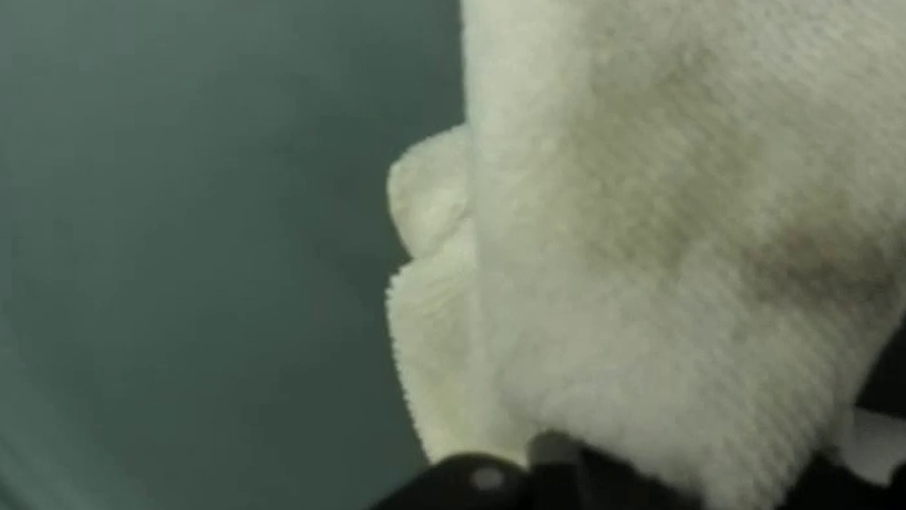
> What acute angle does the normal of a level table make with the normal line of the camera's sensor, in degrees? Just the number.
15
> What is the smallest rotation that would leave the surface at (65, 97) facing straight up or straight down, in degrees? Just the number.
1
